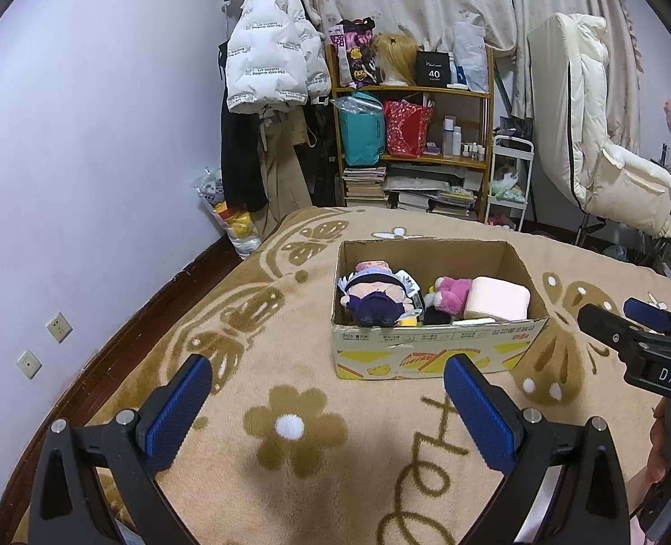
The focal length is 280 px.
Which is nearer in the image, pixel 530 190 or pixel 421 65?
pixel 421 65

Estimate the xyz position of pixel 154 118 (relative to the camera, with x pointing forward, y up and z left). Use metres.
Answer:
(0.843, 0.646, 0.744)

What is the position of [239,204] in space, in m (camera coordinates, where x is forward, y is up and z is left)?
(1.172, 0.304, 0.428)

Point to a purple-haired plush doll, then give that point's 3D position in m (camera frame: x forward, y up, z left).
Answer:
(378, 298), at (0.263, -0.025, -0.041)

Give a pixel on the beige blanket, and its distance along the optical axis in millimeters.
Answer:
[296, 434], 271 millimeters

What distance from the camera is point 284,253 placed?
587 mm

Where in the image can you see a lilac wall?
[84, 162]

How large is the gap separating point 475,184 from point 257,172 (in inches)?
39.19

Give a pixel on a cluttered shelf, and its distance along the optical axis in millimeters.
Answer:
(416,131), 1056 millimeters

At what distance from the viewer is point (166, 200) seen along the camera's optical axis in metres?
1.023

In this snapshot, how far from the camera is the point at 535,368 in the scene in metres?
0.301

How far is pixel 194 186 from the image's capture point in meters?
1.091

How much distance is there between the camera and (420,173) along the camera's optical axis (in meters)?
1.210

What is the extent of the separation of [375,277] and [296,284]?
211mm

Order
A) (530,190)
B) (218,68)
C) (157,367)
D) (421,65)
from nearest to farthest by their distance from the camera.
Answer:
(157,367) < (421,65) < (218,68) < (530,190)

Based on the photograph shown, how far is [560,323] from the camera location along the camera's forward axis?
13.70 inches

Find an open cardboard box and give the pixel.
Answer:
(432, 350)

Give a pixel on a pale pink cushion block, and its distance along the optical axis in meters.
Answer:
[498,298], 0.285 meters

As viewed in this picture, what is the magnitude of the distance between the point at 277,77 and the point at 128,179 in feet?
2.252

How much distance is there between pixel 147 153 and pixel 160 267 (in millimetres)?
508

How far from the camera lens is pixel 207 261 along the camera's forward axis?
1313 millimetres

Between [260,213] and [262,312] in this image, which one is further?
[260,213]

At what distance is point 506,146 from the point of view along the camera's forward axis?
0.943m
